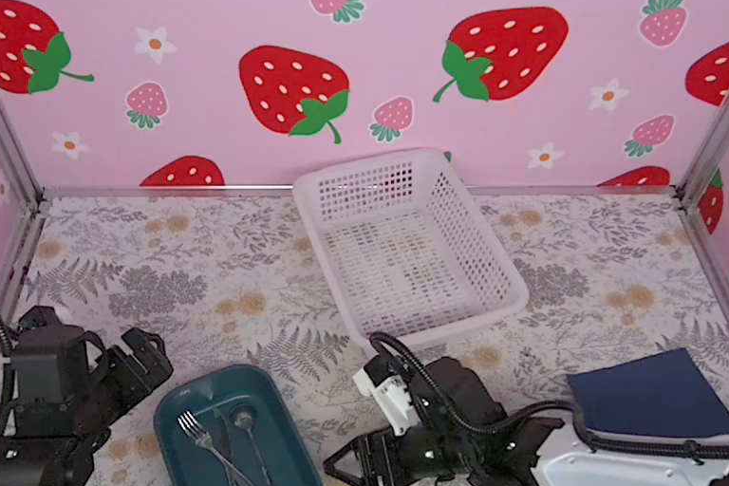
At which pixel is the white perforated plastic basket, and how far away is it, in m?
(408, 258), 1.138 m
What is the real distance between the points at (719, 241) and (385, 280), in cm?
60.6
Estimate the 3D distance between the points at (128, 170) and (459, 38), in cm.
61.5
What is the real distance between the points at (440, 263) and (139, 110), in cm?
56.2
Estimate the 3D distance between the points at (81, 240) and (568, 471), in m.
0.88
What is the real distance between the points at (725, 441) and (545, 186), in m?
0.82
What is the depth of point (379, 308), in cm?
107.4
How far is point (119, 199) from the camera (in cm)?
122.8
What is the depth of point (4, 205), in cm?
121.0
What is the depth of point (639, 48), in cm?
106.9
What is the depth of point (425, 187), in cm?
118.2
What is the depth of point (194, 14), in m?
1.03
